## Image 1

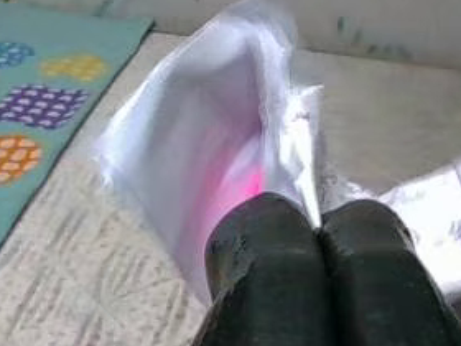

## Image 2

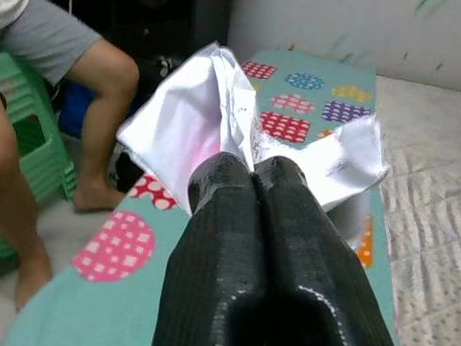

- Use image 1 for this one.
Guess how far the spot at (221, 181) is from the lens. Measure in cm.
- Roughly 13.2cm.
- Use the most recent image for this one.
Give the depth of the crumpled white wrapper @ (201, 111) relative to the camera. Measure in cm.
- Roughly 13.2cm.
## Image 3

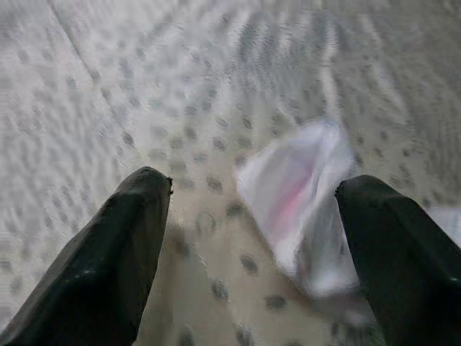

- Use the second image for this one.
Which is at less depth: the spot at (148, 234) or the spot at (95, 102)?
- The spot at (148, 234).
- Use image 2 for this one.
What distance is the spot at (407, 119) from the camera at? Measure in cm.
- Roughly 104.1cm.
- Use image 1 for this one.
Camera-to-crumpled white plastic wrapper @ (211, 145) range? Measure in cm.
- Roughly 13.2cm.
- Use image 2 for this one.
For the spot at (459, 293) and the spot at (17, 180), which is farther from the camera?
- The spot at (17, 180).
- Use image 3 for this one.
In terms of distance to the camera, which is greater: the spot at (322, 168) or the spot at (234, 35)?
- The spot at (234, 35).
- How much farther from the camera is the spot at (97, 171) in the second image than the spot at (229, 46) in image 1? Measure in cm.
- 90.9cm.
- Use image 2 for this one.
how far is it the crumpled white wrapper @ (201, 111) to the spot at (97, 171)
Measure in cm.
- Roughly 97.7cm.
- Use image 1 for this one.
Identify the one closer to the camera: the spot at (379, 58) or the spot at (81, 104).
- The spot at (81, 104).
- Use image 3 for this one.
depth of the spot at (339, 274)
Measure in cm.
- Roughly 11.0cm.
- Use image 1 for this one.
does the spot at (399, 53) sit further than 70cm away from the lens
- Yes.
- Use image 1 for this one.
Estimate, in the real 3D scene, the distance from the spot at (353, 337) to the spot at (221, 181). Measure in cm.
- Roughly 6.7cm.
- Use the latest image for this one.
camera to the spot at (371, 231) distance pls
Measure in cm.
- Roughly 7.8cm.
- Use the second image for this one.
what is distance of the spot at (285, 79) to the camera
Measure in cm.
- Roughly 114.9cm.
